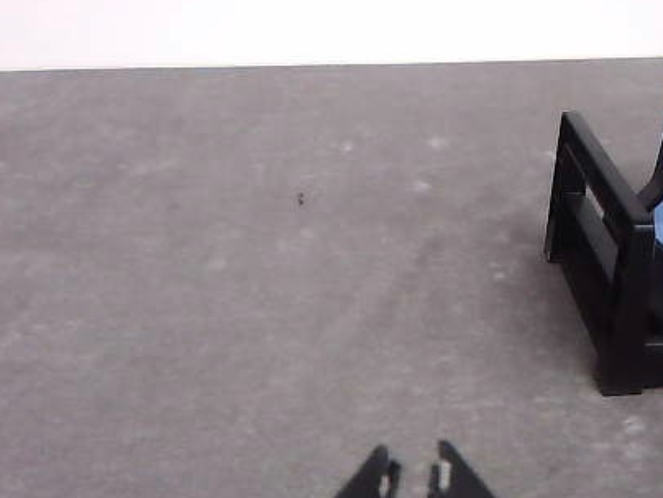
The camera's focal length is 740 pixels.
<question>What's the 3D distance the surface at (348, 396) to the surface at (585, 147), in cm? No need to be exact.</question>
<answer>15 cm.</answer>
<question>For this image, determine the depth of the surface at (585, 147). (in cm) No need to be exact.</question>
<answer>33 cm.</answer>
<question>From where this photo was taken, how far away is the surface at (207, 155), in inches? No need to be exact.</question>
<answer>22 in.</answer>
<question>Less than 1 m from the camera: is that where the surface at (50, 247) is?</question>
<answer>Yes.</answer>
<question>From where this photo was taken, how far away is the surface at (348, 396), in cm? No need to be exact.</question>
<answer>31 cm.</answer>
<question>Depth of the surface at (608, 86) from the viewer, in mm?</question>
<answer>643 mm.</answer>
